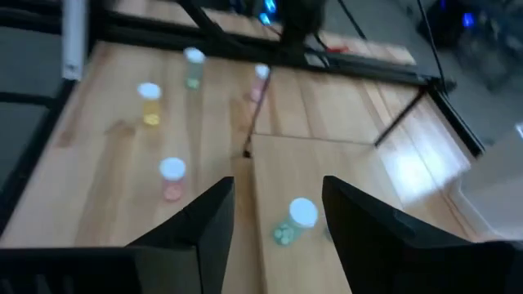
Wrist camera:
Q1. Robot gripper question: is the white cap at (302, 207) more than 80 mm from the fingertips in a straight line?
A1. Yes

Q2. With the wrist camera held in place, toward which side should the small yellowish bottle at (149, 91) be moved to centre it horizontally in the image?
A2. right

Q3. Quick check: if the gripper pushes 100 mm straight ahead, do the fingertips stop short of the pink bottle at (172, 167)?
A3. Yes

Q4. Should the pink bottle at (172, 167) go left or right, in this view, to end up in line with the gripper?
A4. right

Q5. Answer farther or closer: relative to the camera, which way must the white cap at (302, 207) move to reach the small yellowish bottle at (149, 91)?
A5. farther

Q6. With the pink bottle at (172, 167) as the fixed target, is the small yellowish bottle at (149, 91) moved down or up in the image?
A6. down

